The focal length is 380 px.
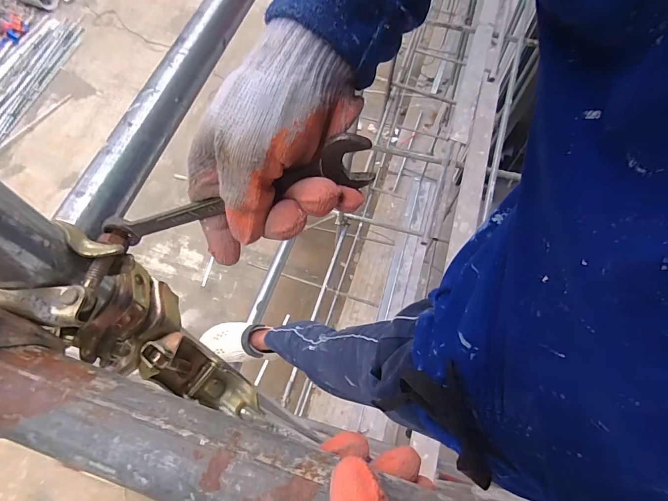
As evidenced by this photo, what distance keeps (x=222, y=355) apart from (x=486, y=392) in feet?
2.84

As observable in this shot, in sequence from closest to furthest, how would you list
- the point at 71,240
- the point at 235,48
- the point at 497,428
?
the point at 71,240, the point at 497,428, the point at 235,48

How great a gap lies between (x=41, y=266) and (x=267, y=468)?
0.563ft

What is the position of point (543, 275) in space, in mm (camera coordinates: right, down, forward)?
(148, 18, 270)

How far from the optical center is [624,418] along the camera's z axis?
0.21m

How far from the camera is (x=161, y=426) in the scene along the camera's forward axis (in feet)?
0.61

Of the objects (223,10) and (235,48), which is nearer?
(223,10)

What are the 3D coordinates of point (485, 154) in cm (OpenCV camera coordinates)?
(94.6, -59.8, 238.8)

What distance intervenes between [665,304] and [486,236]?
0.21m

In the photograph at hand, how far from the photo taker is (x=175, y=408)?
198 mm

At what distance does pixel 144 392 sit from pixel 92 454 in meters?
0.03

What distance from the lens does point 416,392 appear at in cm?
43.2

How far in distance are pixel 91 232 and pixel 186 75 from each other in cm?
18.8

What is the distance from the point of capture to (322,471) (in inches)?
7.21

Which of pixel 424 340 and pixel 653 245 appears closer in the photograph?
pixel 653 245

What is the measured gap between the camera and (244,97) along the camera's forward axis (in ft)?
0.58

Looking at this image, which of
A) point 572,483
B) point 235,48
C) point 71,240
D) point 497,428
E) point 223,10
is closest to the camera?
point 71,240

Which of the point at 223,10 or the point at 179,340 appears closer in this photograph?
the point at 179,340

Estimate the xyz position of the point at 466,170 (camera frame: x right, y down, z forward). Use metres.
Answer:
(0.815, -0.494, 2.348)

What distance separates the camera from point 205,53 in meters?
0.42

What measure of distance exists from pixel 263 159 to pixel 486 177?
8.012 feet

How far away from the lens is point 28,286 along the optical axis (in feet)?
0.73

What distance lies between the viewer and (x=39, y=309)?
22.3 cm
